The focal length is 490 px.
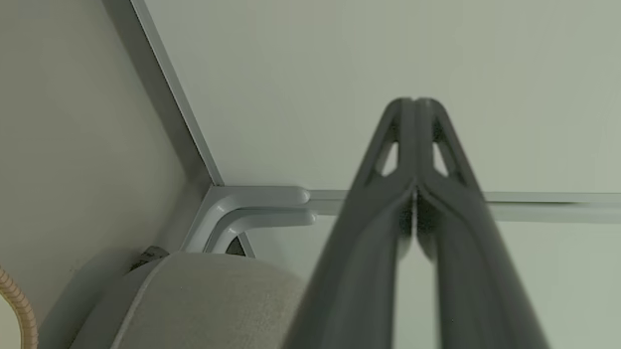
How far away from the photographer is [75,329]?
0.747 meters

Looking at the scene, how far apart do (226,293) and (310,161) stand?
0.842 ft

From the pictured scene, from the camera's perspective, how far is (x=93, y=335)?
68.9 centimetres

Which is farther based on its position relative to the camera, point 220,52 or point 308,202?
point 308,202

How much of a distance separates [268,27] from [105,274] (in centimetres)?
43.3

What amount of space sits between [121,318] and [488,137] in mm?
545

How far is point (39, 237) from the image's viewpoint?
0.675m

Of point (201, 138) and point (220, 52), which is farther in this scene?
point (201, 138)

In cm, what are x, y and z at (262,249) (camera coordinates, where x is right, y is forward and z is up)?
(-8.9, 104.6, -14.4)

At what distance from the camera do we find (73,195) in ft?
2.361

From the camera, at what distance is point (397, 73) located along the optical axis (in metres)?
0.668

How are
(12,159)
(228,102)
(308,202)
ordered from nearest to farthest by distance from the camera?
(12,159) < (228,102) < (308,202)

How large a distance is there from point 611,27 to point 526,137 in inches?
8.27

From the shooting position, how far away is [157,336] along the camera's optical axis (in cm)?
65.1

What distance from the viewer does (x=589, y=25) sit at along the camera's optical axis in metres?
0.531

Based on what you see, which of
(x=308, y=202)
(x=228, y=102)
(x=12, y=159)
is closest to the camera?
(x=12, y=159)

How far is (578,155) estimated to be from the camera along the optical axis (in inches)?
27.00

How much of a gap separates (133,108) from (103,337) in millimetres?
332

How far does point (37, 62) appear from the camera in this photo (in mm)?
638

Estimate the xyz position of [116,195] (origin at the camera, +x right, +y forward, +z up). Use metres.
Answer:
(-0.284, 0.800, -0.026)

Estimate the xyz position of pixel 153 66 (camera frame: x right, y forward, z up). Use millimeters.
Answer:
(-259, 851, 183)

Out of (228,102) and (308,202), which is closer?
(228,102)

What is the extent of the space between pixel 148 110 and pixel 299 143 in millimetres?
258
